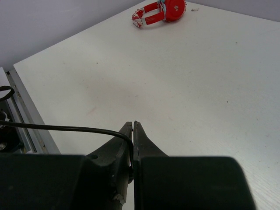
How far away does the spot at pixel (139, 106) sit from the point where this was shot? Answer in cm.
38.5

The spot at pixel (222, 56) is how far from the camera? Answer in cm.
45.2

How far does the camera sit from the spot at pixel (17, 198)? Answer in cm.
2.9

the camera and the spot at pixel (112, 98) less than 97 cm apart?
Yes

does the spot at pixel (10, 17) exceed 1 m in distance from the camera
No

